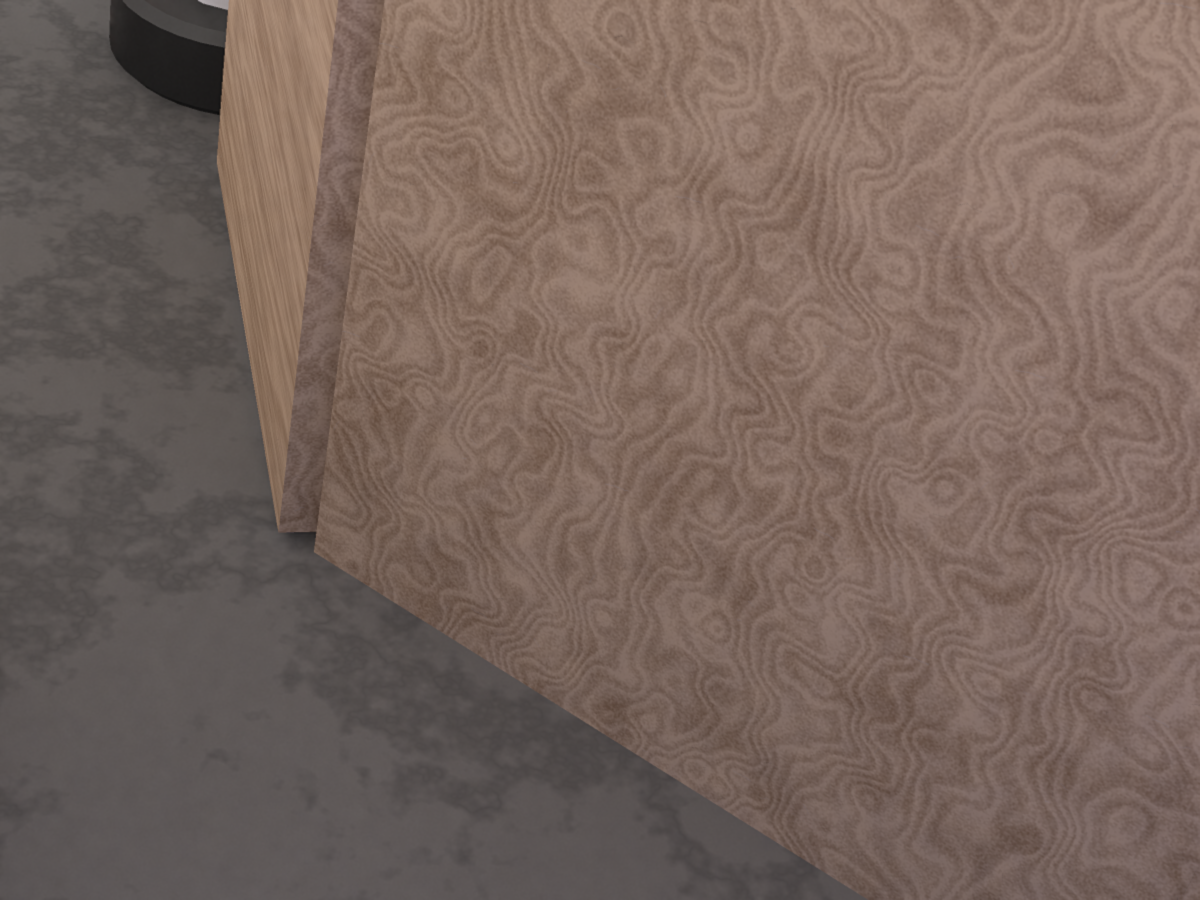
> Looking at this photo, is the spot at [493, 281] or the spot at [87, 34] farther from where the picture was taken?
the spot at [87, 34]
> Is the spot at [1057, 652] nearer than 30 cm to the camera or not? (yes/no)
no
> How far does the spot at [793, 577] sit from the spot at [972, 183]? [centimetres]
~11.8 cm
> Guess how far the spot at [793, 577] is from the lens. [centimetres]
~48.8 cm
> Estimate the real-world distance between the spot at [87, 34] and the spot at [493, 281]. [centimetres]
~35.8 cm
